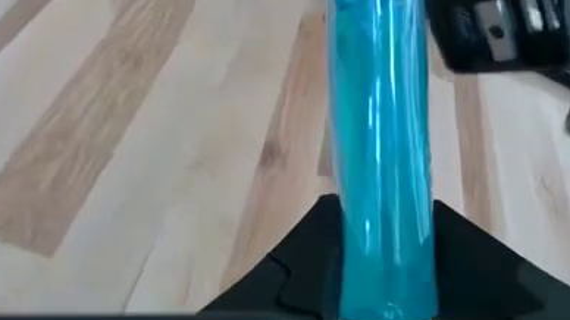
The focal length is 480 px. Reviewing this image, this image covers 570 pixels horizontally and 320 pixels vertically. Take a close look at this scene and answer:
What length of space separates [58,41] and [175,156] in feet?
0.380

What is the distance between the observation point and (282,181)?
1.098 ft

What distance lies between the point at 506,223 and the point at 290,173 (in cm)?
19.4

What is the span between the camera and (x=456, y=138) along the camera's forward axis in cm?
42.8

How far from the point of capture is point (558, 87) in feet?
1.839

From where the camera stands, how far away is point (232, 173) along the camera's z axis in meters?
0.324

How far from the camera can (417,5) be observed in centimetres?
9.9

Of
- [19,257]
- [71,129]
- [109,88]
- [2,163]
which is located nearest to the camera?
[19,257]

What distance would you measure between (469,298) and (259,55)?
1.147ft

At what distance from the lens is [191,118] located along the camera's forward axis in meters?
0.338

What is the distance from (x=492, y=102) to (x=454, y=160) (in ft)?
0.402

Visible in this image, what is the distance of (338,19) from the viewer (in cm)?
10.0

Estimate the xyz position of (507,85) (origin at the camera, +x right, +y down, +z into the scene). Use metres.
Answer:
(0.254, -0.084, 0.515)

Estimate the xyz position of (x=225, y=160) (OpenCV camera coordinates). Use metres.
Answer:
(-0.039, 0.000, 0.328)

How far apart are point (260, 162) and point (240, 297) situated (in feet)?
0.898

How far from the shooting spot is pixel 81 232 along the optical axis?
0.886 ft

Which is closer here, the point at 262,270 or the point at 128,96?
the point at 262,270

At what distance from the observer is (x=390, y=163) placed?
0.290 feet

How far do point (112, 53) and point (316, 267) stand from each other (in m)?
0.316

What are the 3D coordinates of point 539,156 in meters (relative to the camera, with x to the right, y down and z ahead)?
(0.261, -0.003, 0.461)

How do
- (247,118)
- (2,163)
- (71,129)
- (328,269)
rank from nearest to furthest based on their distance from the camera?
1. (328,269)
2. (2,163)
3. (71,129)
4. (247,118)

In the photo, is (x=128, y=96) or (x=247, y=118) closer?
(x=128, y=96)
